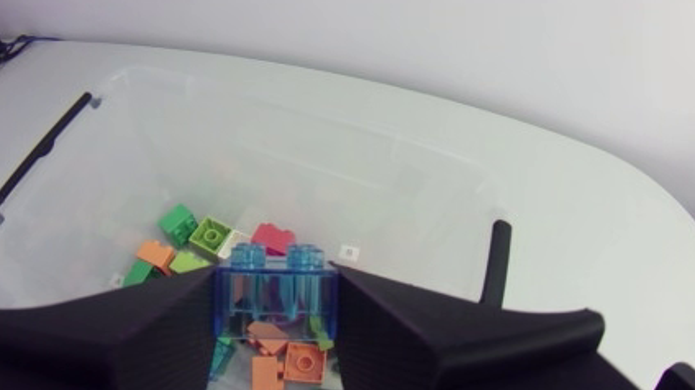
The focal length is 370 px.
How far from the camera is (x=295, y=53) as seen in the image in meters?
0.519

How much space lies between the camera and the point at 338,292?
94 millimetres

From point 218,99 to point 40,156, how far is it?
0.422 feet

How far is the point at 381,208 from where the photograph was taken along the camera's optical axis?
0.263 m

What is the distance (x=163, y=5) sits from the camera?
0.479 m

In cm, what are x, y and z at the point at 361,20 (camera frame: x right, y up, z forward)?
(2.5, 22.8, 45.5)

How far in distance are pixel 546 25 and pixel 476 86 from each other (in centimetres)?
14.0

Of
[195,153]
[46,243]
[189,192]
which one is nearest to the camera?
[46,243]

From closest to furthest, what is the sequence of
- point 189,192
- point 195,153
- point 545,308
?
1. point 195,153
2. point 189,192
3. point 545,308

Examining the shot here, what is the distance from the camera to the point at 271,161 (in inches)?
10.09

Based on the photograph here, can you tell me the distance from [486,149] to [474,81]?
0.104m

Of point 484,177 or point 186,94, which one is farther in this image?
point 186,94

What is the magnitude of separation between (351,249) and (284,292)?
220 mm

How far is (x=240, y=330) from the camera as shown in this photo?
0.312ft

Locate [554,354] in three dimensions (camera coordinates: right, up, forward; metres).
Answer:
(0.030, -0.022, 0.043)

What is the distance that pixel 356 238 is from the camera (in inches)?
11.78

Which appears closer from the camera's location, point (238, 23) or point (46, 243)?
point (46, 243)

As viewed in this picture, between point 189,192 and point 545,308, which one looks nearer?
point 189,192

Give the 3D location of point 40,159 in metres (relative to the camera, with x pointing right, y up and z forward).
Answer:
(-0.197, 0.021, 0.181)

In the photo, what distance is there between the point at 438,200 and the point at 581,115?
40.6 centimetres

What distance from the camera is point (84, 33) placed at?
54.1 centimetres

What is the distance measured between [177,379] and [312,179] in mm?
207

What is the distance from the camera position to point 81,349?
3.3 cm
